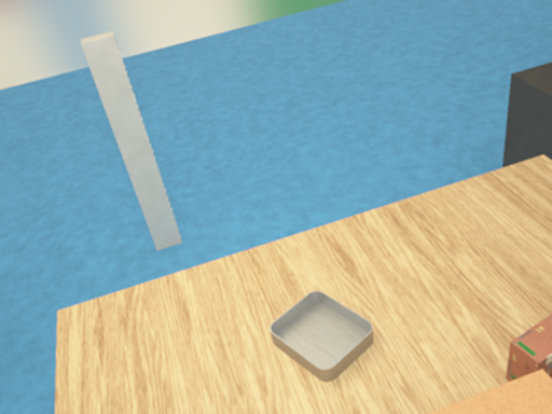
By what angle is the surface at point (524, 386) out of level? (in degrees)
0
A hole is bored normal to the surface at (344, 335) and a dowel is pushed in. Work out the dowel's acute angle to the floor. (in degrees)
90
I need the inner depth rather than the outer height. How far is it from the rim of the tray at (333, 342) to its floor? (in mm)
28
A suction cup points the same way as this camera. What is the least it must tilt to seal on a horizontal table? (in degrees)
54
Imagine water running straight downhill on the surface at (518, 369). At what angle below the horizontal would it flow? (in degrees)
90
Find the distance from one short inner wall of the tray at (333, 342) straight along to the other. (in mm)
134
